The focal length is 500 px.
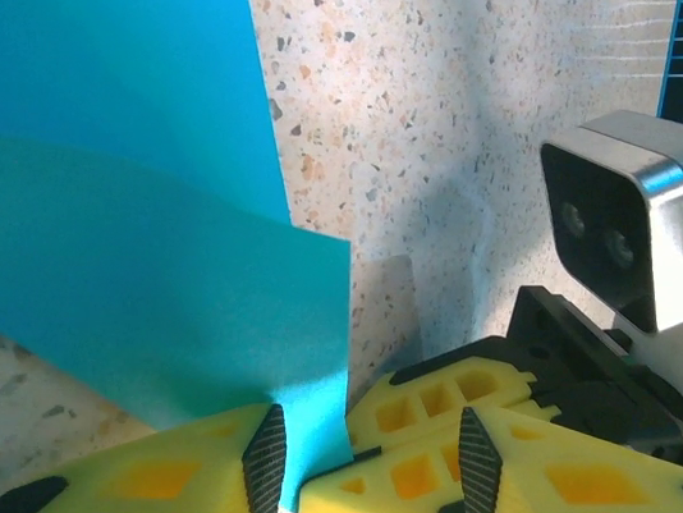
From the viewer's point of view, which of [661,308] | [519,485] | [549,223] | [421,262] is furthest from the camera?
[549,223]

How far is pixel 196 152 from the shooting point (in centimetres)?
8.7

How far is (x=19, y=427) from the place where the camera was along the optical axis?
7.5 centimetres

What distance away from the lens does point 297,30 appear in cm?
10.0

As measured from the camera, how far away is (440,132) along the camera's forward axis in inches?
5.95

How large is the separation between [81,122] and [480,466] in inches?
3.15

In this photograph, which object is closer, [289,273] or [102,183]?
[102,183]

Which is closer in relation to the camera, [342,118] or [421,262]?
[342,118]

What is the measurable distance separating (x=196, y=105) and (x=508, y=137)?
0.466 feet

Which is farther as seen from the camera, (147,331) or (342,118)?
(342,118)

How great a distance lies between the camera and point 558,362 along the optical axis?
138mm

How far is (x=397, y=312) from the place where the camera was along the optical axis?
0.503 ft

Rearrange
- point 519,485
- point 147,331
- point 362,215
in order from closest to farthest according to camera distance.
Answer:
point 519,485 < point 147,331 < point 362,215

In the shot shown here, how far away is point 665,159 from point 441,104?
0.227ft

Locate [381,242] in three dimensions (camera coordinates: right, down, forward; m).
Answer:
(0.011, -0.004, 0.139)

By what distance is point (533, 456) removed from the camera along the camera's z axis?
0.227 feet

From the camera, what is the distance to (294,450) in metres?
0.115

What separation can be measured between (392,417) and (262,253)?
0.216 ft

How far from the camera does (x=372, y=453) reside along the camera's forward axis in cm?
12.3

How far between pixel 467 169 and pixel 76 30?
12.9cm

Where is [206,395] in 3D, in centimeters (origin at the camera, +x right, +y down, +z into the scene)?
(-2.5, 2.6, 9.6)

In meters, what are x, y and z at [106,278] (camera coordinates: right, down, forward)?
(-0.036, 0.003, 0.079)

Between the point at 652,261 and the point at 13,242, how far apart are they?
0.375 ft
